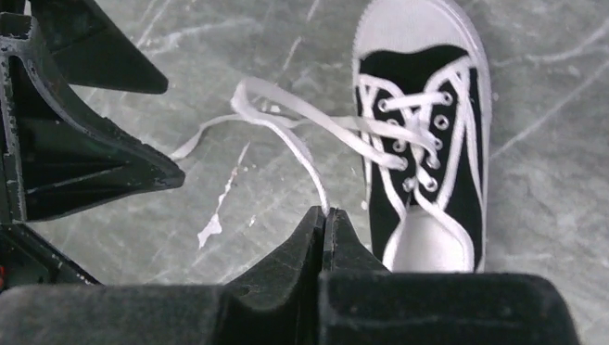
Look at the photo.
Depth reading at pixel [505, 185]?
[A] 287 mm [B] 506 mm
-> A
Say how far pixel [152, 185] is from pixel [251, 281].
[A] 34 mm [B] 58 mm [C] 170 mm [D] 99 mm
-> C
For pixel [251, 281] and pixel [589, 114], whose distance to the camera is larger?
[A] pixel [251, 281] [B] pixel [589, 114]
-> B
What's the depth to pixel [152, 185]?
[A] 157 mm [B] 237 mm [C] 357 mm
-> B
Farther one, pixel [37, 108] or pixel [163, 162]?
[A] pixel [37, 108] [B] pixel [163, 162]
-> B
